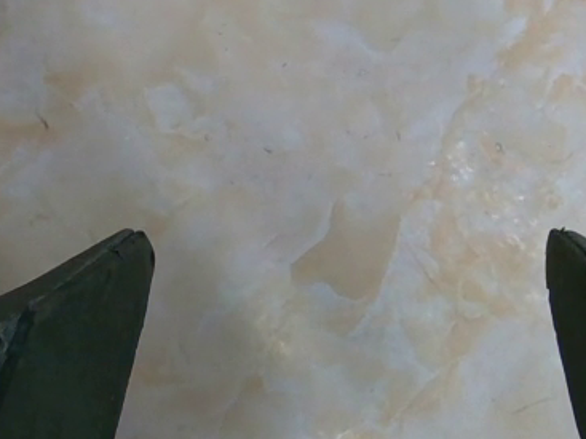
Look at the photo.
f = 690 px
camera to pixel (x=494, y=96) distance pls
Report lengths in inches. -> 9.9
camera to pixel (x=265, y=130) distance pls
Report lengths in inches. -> 9.4
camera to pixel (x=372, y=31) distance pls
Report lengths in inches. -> 9.8
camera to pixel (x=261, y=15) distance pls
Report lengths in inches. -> 9.6
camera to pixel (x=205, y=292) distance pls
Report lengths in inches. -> 9.1
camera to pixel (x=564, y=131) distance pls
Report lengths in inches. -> 10.0
